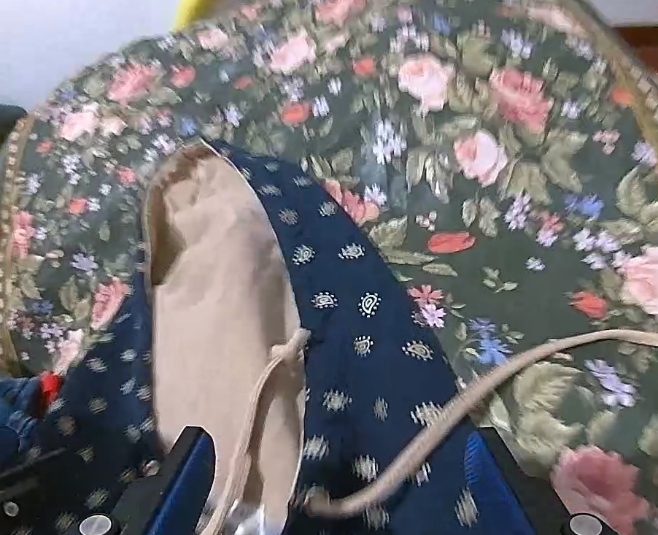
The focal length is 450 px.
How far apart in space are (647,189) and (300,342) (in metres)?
0.251

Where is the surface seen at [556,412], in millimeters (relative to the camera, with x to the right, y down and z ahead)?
(100, 61, 171)

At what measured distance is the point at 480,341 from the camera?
19.3 centimetres

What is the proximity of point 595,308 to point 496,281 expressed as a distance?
5.9 cm

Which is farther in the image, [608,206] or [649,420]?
[608,206]

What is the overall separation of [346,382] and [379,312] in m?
0.033

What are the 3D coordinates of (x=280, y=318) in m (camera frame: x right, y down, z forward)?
(-0.021, 0.022, 0.195)

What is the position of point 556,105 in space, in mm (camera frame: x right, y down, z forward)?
(164, -124, 286)

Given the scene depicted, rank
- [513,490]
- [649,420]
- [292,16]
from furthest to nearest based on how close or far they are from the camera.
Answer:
[292,16]
[649,420]
[513,490]

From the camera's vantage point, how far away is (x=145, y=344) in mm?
260

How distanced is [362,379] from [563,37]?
33.9cm

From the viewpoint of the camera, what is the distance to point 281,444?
0.168 m

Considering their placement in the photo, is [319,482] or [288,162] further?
[288,162]

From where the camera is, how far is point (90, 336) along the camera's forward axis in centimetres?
40.0

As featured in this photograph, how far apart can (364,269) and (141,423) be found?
149mm

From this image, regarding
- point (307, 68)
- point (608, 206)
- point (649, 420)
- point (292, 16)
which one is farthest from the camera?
point (292, 16)

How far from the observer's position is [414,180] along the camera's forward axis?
28.6cm

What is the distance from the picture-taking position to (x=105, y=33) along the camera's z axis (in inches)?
44.18

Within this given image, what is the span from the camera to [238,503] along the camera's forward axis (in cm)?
16.0

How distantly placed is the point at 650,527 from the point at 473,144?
244 mm

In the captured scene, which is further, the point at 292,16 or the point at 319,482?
the point at 292,16

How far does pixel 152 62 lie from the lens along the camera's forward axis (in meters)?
0.476

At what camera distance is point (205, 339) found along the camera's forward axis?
0.192 m
